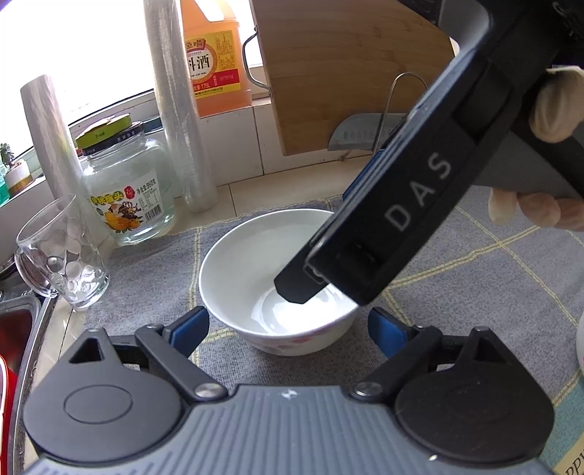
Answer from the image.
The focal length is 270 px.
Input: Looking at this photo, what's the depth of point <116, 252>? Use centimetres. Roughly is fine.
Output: 28 centimetres
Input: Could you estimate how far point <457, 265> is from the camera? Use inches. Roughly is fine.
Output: 8 inches
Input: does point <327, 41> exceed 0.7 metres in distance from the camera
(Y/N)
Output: N
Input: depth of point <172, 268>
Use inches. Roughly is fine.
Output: 10 inches
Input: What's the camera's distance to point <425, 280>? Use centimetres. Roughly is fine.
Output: 20 centimetres
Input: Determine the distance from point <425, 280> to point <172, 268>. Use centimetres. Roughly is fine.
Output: 23 centimetres
